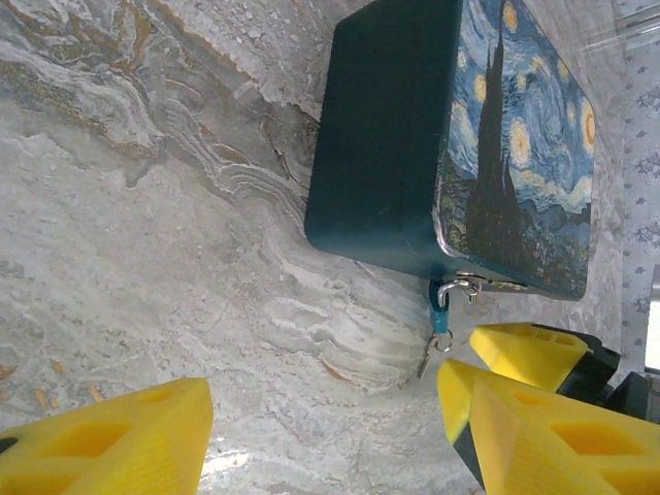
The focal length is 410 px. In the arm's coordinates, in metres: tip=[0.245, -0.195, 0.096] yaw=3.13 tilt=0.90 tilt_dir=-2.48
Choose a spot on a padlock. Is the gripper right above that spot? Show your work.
Padlock: pixel (441, 309)
Spot straight below the gripper: (185, 350)
Gap right in the picture ≈ 0.155 m
Gap up in the picture ≈ 0.007 m
Picture right, in the arm's axes = (cos(yaw), sin(yaw)) = (cos(3.13), sin(3.13)) = (-1.000, 0.012)
Picture up, in the arm's axes = (-sin(yaw), cos(yaw)) = (-0.012, -1.000)
Move = gap right · picture right + gap up · picture up = 0.155 · (-1.000, 0.012) + 0.007 · (-0.012, -1.000) = (-0.155, -0.005) m
New position = tip + move = (0.245, -0.195) + (-0.155, -0.005) = (0.090, -0.200) m
Distance to move = √((-0.155)² + (-0.005)²) = 0.155 m
Lined up (within 0.02 m)? 0.155 ≥ 0.02, so no
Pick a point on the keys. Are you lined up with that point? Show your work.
Keys: pixel (428, 356)
Spot straight below the gripper: (185, 350)
Gap right in the picture ≈ 0.160 m
Gap up in the picture ≈ -0.024 m
Picture right, in the arm's axes = (cos(yaw), sin(yaw)) = (cos(3.13), sin(3.13)) = (-1.000, 0.012)
Picture up, in the arm's axes = (-sin(yaw), cos(yaw)) = (-0.012, -1.000)
Move = gap right · picture right + gap up · picture up = 0.160 · (-1.000, 0.012) + (-0.024) · (-0.012, -1.000) = (-0.160, 0.026) m
New position = tip + move = (0.245, -0.195) + (-0.160, 0.026) = (0.085, -0.169) m
Distance to move = √((-0.160)² + 0.026²) = 0.162 m
Lined up (within 0.02 m)? 0.162 ≥ 0.02, so no
